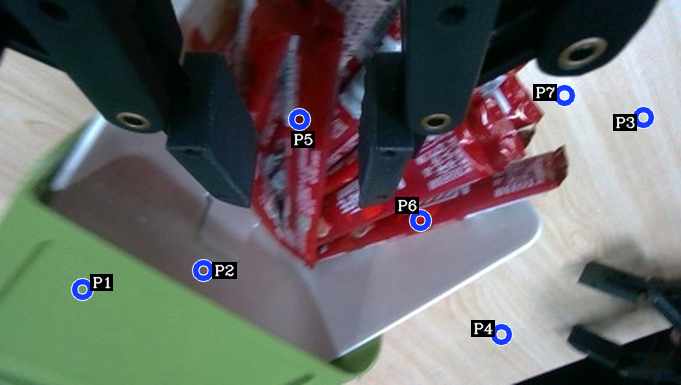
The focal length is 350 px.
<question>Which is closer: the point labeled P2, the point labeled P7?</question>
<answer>The point labeled P2</answer>
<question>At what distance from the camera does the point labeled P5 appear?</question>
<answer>122mm</answer>
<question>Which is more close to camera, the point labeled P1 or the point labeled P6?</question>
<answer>The point labeled P1</answer>
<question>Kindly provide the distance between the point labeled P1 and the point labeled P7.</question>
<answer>266mm</answer>
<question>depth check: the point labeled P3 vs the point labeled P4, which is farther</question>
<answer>The point labeled P4</answer>
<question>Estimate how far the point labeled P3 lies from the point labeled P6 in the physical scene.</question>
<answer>179mm</answer>
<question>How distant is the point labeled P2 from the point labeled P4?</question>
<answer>325mm</answer>
